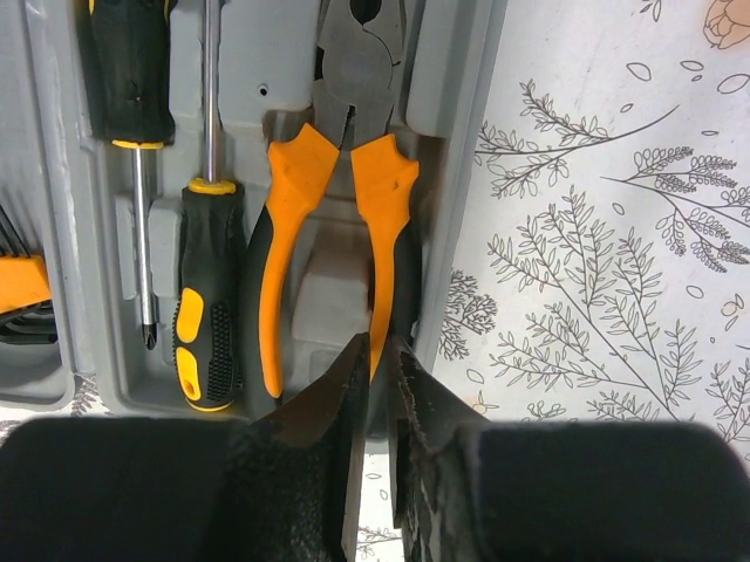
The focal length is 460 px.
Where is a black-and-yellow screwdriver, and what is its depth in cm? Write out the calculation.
Pixel: (212, 199)
Edges: (183, 205), (242, 206)
Apparent size = sqrt((242 - 183)^2 + (206 - 205)^2) = 59 px
Actual size: about 1.8 cm
Distance = focal length * actual size / apparent size = 460 * 1.8 / 59 = 14.0 cm
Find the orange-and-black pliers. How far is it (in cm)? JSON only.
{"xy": [360, 52], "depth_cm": 12.8}
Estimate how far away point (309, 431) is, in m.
0.072
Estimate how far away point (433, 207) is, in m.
0.147
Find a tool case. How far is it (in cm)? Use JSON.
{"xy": [66, 184], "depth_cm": 14.1}
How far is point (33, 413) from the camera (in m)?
0.201
